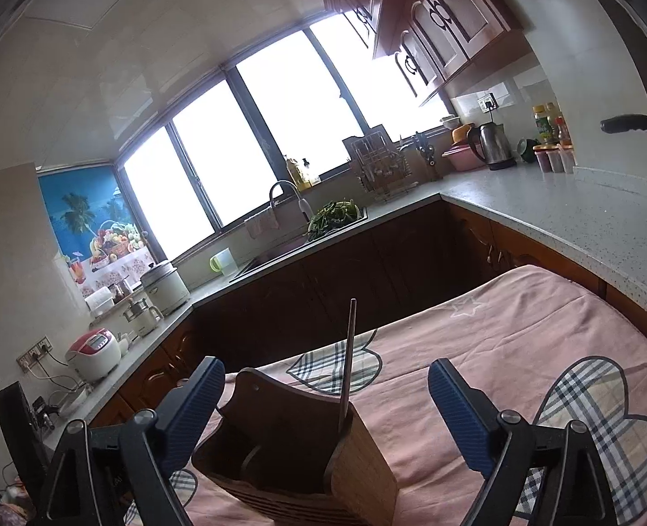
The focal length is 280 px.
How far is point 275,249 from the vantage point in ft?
5.692

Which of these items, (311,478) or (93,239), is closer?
(311,478)

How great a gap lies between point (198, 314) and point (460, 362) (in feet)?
4.804

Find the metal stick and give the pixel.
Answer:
(348, 360)

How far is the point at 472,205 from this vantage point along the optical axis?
75.3 cm

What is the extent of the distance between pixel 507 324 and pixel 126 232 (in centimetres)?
252.2

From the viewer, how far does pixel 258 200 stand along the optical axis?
199.4 cm

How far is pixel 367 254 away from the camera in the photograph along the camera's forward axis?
4.054 feet

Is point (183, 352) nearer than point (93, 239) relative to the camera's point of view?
Yes

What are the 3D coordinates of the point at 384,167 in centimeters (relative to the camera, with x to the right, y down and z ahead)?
(33.4, -53.6, 144.6)

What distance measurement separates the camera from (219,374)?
0.340 ft

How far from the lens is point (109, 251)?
1663 millimetres

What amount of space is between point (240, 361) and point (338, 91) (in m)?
1.896

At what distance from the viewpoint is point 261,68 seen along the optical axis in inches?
65.59

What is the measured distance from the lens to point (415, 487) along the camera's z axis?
19.2cm

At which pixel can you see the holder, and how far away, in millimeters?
(300, 463), 172 millimeters

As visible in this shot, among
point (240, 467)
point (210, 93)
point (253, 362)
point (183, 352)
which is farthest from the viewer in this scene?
point (210, 93)

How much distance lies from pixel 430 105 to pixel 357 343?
5.892 ft

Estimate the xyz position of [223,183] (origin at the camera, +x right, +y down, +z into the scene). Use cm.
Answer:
(-77.2, -62.7, 198.4)
